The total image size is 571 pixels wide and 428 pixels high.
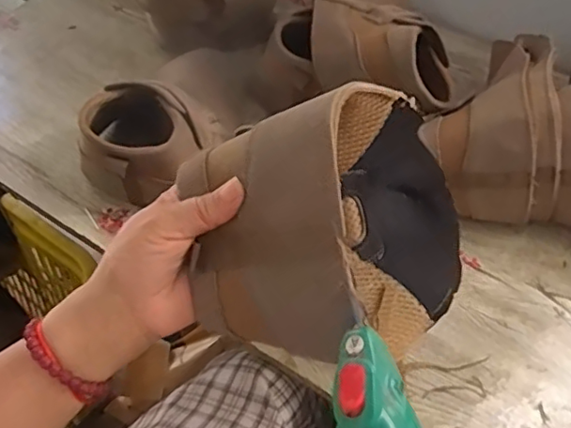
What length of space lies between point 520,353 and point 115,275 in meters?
0.426

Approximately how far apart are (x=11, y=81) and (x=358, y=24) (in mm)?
488

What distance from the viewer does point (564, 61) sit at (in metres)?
0.793

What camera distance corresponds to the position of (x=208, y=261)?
352 mm

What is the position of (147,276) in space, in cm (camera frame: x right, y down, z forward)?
(-8.1, 3.7, 34.1)

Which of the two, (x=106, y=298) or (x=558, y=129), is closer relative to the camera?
(x=106, y=298)

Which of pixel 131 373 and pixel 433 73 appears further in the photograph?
pixel 131 373

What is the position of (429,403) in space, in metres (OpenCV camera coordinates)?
(0.136, 0.178, 0.545)

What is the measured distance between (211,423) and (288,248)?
274mm

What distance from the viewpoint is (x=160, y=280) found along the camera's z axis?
34.4 cm

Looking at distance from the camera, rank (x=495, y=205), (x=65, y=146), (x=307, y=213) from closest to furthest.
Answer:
(x=307, y=213), (x=495, y=205), (x=65, y=146)

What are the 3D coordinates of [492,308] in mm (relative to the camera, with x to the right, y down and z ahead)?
(219, 100, 612)

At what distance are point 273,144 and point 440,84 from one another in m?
0.411

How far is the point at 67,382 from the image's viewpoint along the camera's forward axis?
1.145 ft

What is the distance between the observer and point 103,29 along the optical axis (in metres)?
0.892

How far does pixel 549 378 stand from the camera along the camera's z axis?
0.566 m

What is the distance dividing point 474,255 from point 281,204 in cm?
39.8

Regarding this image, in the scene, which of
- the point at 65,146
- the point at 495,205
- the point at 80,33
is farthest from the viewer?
the point at 80,33

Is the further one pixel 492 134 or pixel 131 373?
pixel 131 373

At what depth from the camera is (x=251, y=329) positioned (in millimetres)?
352

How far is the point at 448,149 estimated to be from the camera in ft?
1.977

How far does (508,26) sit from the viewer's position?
2.680 ft

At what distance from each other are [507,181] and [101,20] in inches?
25.77
